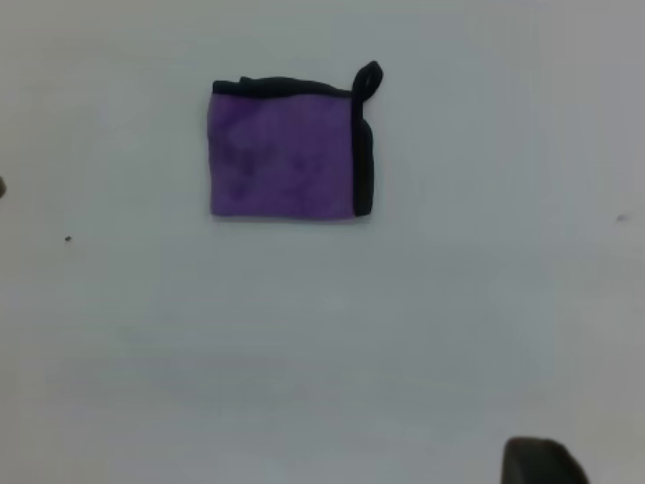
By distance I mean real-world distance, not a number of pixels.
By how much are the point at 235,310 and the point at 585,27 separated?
355 millimetres

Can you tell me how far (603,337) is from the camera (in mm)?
528

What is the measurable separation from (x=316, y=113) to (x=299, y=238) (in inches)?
4.17

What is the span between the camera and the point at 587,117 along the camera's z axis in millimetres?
622

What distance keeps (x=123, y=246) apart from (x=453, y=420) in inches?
9.65

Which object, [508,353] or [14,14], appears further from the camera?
[14,14]

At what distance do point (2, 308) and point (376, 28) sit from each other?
35.2cm

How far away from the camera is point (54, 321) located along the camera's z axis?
0.54 metres

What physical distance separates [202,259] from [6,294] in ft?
0.43

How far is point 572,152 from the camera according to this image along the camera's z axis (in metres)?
0.60

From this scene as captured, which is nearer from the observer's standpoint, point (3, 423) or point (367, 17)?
point (3, 423)

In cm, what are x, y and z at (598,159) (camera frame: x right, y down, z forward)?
(19.0, -5.7, 60.2)

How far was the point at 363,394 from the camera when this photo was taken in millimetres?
509

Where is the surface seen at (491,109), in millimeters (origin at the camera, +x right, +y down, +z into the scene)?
(122, -96, 627)

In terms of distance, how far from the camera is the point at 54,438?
1.626ft

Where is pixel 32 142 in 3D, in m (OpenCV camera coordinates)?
(-0.213, -0.073, 0.617)

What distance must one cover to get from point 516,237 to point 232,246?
0.19 meters

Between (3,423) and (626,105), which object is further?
(626,105)

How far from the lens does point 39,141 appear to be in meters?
0.62

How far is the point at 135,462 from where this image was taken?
1.599 ft

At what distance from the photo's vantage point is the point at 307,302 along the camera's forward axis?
0.54 meters
